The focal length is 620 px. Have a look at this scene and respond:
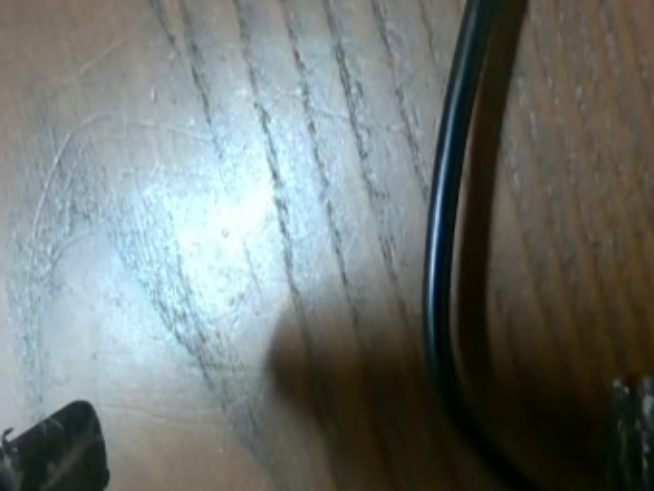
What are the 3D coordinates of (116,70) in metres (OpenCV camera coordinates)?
(-0.041, -0.034, 0.120)

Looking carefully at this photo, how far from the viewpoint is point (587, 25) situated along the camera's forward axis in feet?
0.296

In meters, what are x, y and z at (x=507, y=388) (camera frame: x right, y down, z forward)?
(0.030, 0.024, 0.103)

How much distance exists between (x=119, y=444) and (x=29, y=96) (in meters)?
0.076

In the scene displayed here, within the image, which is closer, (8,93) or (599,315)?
(599,315)

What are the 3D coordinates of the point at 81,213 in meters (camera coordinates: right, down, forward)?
(-0.051, -0.007, 0.129)

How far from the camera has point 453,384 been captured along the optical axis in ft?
0.344

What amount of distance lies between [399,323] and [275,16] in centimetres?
5.7

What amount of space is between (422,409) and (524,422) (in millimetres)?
17

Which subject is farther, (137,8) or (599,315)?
(137,8)

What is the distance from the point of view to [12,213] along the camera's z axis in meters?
0.136

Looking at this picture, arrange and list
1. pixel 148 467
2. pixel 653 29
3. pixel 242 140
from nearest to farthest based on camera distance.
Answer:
1. pixel 653 29
2. pixel 242 140
3. pixel 148 467

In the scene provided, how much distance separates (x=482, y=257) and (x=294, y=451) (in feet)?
0.171

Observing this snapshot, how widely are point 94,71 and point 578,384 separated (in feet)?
0.345

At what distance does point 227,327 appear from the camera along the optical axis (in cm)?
12.1

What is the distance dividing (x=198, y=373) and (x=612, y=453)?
2.98 inches

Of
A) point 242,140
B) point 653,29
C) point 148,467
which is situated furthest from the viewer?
point 148,467

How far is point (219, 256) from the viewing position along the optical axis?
11.9 cm

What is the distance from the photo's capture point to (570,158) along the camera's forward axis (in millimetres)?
94

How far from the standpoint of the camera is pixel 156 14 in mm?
115

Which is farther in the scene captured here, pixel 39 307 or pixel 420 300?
pixel 39 307

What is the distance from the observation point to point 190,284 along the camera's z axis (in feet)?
0.400

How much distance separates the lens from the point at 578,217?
0.095 meters
